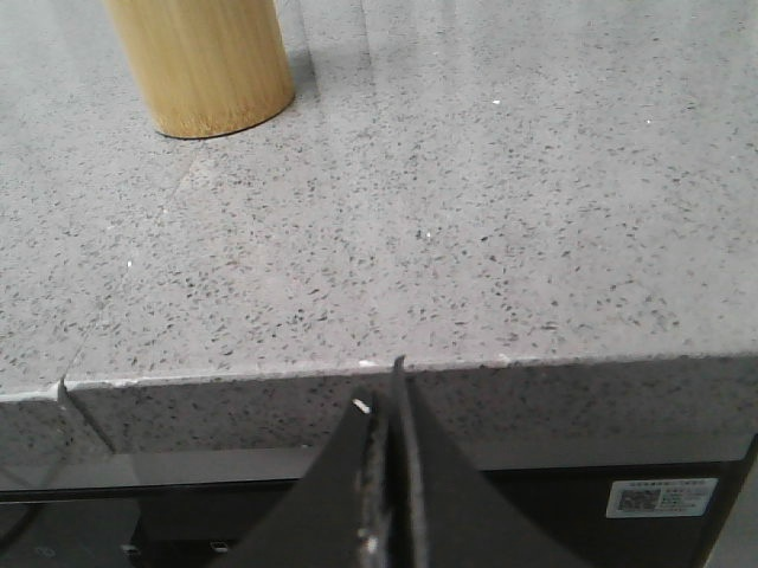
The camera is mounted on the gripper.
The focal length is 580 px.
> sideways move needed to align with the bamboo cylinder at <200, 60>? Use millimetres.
Left: 87 millimetres
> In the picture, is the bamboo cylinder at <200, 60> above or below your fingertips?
Above
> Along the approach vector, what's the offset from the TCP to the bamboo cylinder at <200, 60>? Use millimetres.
197 millimetres
